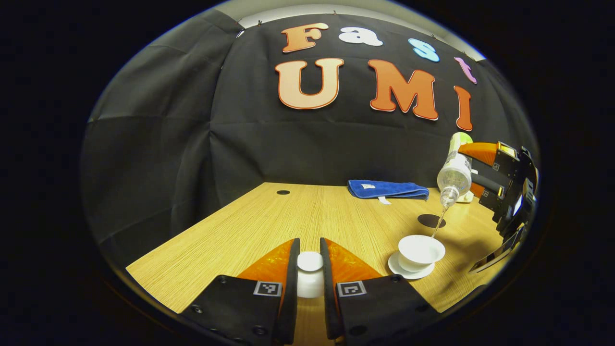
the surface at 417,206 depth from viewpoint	46.5 cm
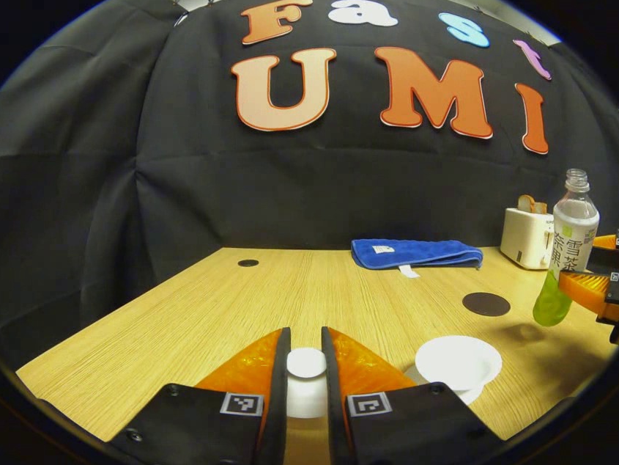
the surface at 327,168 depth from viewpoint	64.8 cm
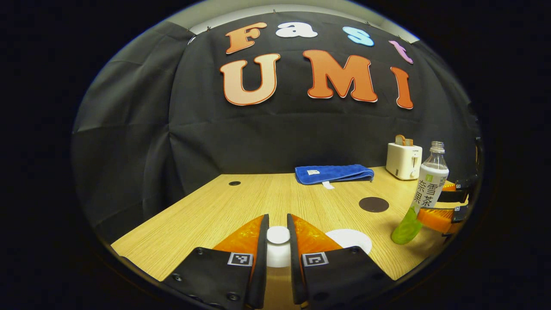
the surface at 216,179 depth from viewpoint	67.9 cm
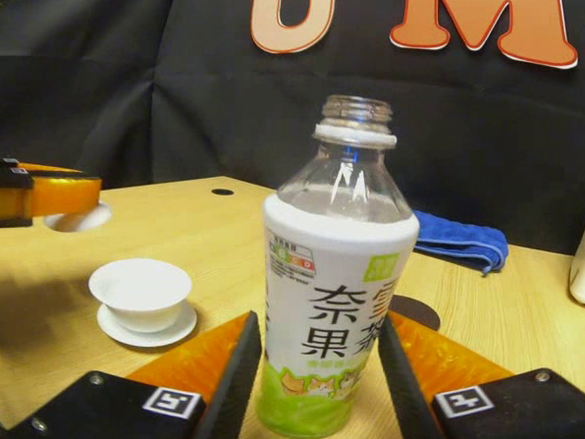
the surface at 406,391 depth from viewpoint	8.9 cm
